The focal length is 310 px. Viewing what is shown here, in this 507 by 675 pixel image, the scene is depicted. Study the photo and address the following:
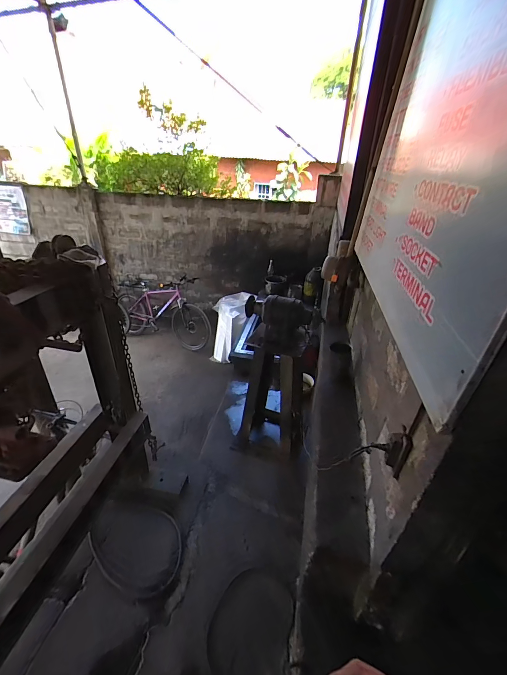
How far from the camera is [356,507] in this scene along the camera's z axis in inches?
46.12

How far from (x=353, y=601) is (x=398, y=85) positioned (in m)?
2.19

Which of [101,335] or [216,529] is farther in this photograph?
[216,529]

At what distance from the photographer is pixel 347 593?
1096 mm

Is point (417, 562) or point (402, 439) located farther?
point (417, 562)

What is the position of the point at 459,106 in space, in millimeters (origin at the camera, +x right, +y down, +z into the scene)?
(516, -579, 773)

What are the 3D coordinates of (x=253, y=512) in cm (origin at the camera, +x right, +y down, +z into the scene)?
(-0.1, 97.9, 171.9)

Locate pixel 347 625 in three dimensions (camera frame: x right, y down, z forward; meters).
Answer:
(0.327, 1.002, 1.073)

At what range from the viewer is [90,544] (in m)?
1.51

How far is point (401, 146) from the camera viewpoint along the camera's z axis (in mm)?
1353

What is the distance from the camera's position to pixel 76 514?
3.644 feet

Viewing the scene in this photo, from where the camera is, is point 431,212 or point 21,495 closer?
point 431,212

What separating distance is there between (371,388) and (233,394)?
4.778 feet

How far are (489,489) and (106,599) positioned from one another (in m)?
1.56

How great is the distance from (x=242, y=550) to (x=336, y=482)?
715mm

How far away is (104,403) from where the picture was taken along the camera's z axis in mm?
1495

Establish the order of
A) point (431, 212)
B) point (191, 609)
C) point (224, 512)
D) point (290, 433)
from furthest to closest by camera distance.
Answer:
1. point (290, 433)
2. point (224, 512)
3. point (191, 609)
4. point (431, 212)

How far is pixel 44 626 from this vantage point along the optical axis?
1235 millimetres

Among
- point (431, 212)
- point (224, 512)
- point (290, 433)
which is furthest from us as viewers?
point (290, 433)

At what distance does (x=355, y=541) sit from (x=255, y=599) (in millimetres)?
627

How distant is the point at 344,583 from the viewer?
1093mm

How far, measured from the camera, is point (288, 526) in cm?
166.9

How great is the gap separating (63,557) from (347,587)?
3.256 ft
